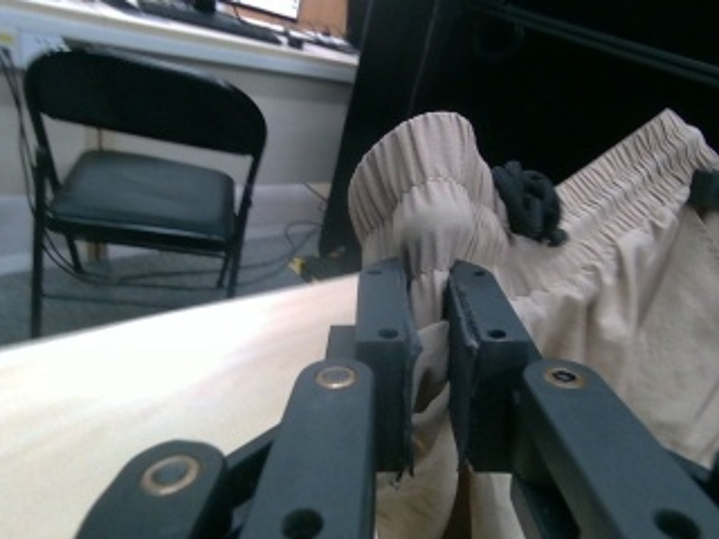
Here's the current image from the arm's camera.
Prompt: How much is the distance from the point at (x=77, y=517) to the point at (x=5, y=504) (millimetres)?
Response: 43 millimetres

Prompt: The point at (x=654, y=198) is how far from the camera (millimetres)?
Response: 306 millimetres

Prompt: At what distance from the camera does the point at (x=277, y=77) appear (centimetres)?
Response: 175.1 centimetres

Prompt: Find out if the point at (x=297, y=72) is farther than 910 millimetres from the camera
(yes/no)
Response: yes

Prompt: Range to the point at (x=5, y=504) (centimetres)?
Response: 30.6 centimetres

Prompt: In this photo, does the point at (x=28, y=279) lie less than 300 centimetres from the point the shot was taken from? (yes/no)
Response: yes

